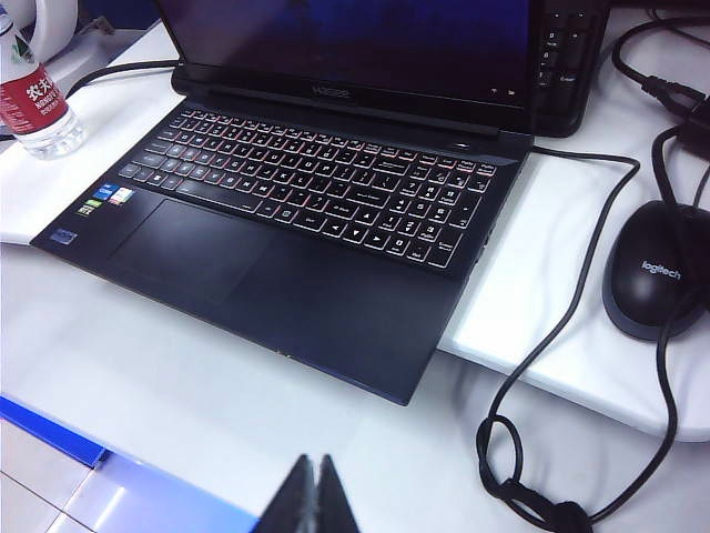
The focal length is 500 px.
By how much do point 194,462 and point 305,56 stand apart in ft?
1.106

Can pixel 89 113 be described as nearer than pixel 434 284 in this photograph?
No

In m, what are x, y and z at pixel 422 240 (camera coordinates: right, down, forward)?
(0.043, -0.017, 0.356)

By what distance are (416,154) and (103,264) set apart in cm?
26.5

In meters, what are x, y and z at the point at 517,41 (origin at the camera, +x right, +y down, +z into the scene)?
(0.105, -0.149, 0.340)

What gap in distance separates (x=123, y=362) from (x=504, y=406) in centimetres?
31.1

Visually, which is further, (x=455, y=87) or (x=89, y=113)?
(x=89, y=113)

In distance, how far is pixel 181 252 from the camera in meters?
0.394

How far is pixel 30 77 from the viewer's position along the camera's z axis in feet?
1.604

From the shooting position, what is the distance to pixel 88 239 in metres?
0.424

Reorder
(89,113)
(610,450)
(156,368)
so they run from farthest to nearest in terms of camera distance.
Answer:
(89,113) → (156,368) → (610,450)

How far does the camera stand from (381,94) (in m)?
0.428

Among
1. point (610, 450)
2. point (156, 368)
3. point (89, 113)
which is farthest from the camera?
point (89, 113)

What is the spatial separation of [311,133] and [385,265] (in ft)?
0.565

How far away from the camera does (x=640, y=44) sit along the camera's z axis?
47.4 cm

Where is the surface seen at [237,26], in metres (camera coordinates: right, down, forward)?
(-0.109, -0.210, 0.447)

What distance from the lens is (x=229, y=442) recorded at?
0.368m

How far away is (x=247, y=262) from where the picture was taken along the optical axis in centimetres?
37.4

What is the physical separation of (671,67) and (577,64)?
10.1 cm

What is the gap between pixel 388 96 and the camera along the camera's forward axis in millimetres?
424

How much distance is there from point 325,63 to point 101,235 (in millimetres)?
238

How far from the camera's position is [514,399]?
337mm

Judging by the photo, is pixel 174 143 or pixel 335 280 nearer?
pixel 335 280
